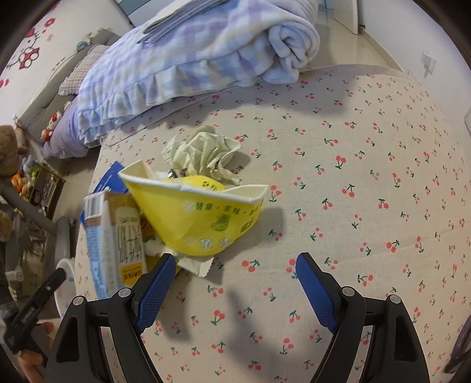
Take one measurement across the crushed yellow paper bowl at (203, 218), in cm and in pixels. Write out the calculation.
Actual span ≈ 7.7 cm
Opposite edges: (179, 253), (194, 175)
Span in the image = √((194 - 179)² + (253 - 175)²) = 79 px
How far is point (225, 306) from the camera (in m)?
0.163
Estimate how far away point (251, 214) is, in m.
0.149
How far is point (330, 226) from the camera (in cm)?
15.9
